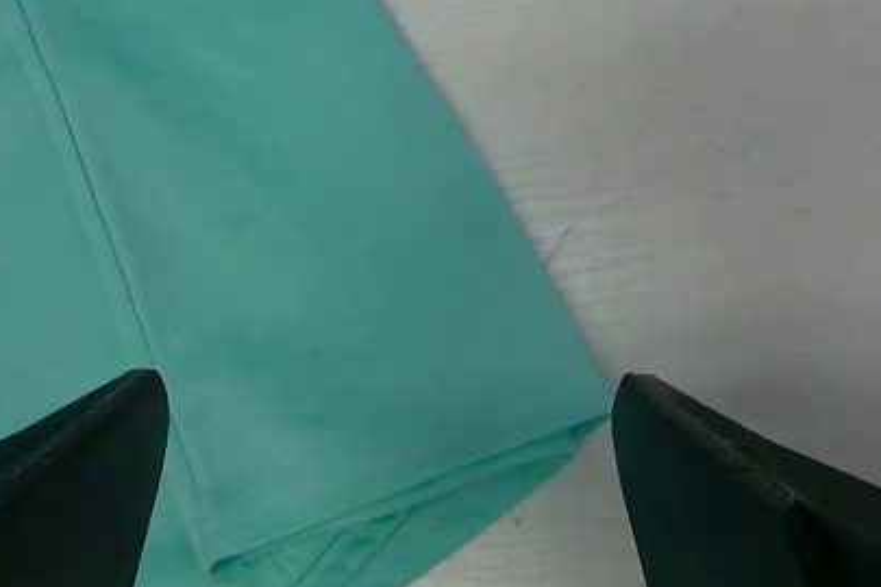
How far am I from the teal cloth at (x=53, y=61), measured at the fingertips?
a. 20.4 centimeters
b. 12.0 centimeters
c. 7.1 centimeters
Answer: a
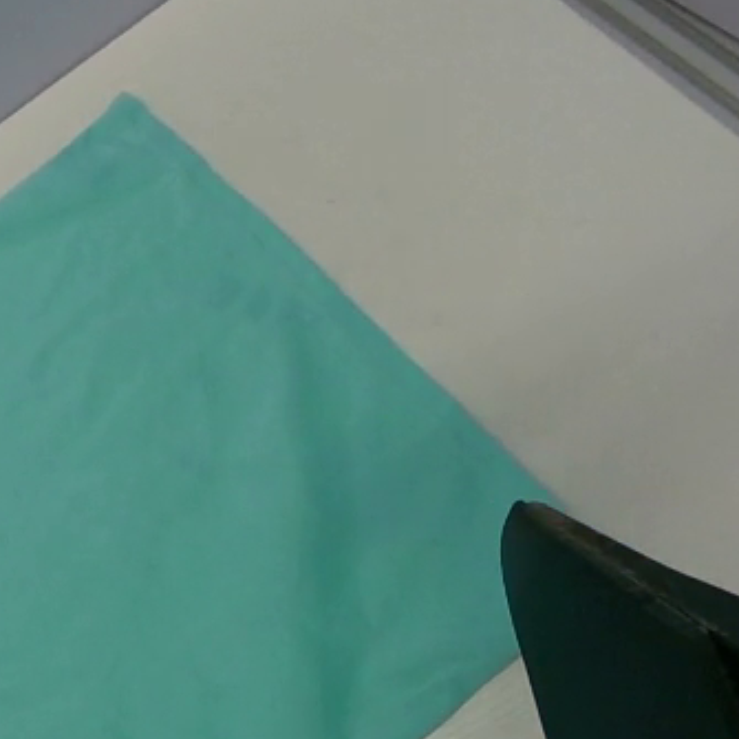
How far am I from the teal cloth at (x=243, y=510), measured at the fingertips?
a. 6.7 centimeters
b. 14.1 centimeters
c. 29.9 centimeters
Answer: c
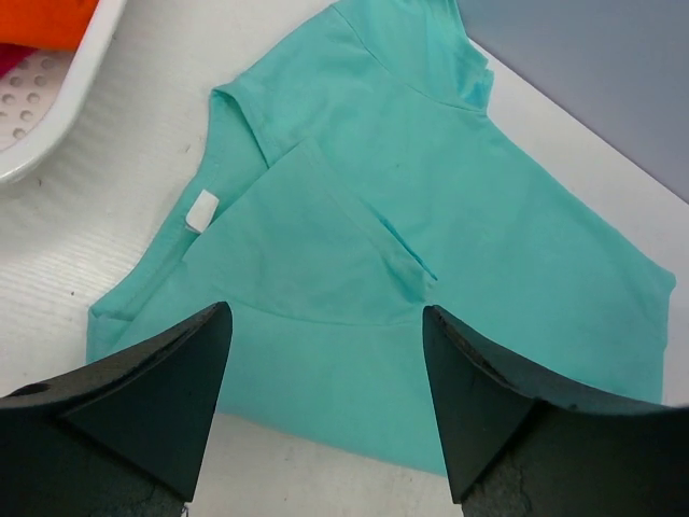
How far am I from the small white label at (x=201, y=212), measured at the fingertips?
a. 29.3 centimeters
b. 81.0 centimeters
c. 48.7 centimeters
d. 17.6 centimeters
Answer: d
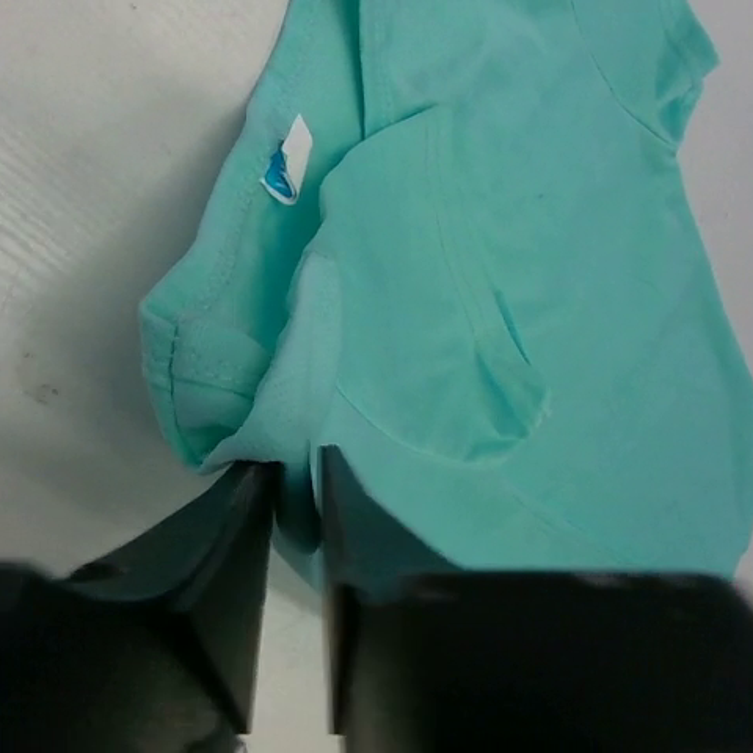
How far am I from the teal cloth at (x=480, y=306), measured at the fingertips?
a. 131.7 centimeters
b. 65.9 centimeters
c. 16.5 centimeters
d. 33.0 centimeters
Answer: c
